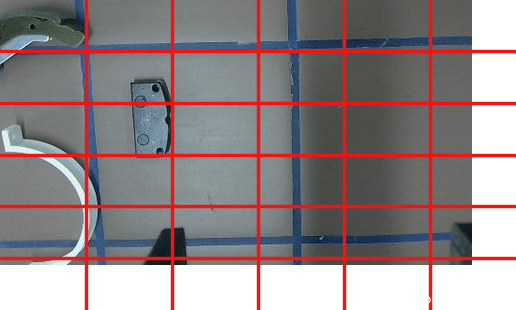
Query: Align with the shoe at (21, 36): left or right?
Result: Left
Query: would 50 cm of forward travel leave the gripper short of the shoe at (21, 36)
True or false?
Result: False
